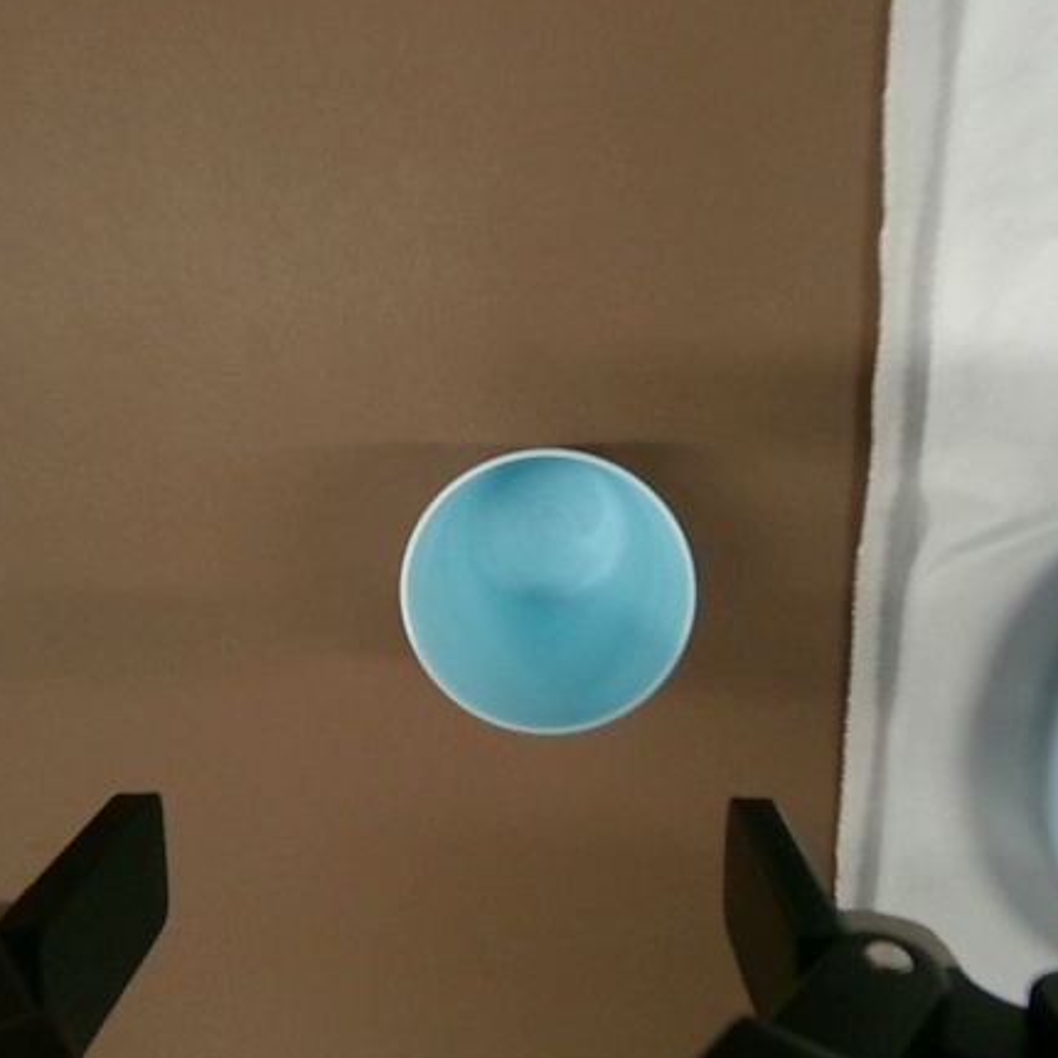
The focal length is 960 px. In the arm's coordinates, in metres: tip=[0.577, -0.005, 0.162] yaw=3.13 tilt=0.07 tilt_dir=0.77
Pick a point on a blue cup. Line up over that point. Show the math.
Blue cup: at (549, 567)
Where the gripper would land: (492, 635)
Offset right in the picture ≈ 0.018 m
Offset up in the picture ≈ 0.013 m
Picture right, in the arm's axes = (cos(yaw), sin(yaw)) = (cos(3.13), sin(3.13)) = (-1.000, 0.012)
Picture up, in the arm's axes = (-sin(yaw), cos(yaw)) = (-0.012, -1.000)
Move = offset right * picture right + offset up * picture up = 0.018 * (-1.000, 0.012) + 0.013 * (-0.012, -1.000) = (-0.018, -0.013) m
Target = tip + move = (0.577, -0.005) + (-0.018, -0.013) = (0.559, -0.018) m
Length of the move = sqrt((-0.018)^2 + (-0.013)^2) = 0.022 m
Lined up before the move (within 0.02 m)? 0.022 >= 0.02, so no
